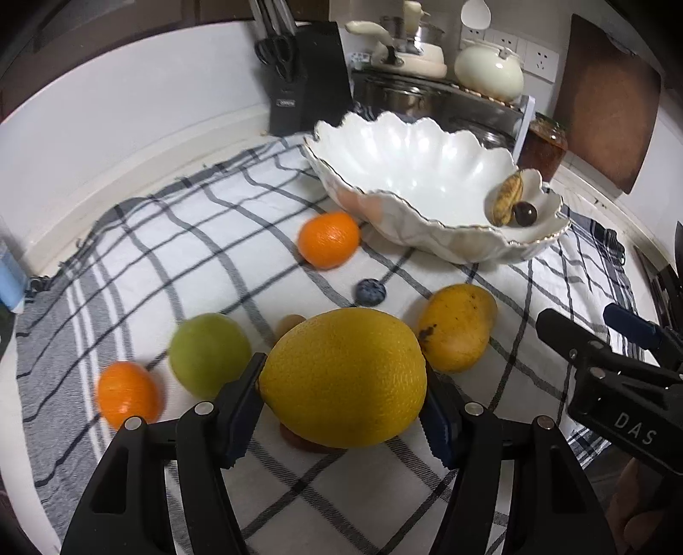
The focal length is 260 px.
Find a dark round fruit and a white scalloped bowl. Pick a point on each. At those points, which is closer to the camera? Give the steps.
Dark round fruit: pixel (371, 291), depth ≈ 18.0 cm
White scalloped bowl: pixel (423, 184), depth ≈ 30.9 cm
Comparison: 18.0 < 30.9
Closer: dark round fruit
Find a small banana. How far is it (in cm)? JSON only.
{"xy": [508, 197], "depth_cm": 24.1}
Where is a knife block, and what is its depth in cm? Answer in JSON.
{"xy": [319, 93], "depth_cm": 36.0}
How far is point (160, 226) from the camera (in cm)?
24.3
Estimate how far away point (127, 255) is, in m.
0.214
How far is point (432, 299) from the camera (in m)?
0.161
